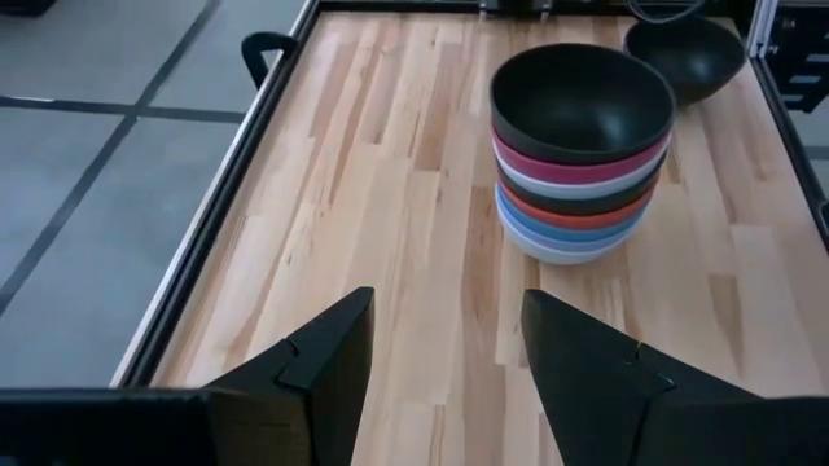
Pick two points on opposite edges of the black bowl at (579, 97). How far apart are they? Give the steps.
Real size ≈ 14.7 cm
Edge pixels: (491, 104), (674, 104)
Size in pixels = 674 - 491 = 183 px
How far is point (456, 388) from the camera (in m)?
0.42
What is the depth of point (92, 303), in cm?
149.3
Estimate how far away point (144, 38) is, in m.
2.41
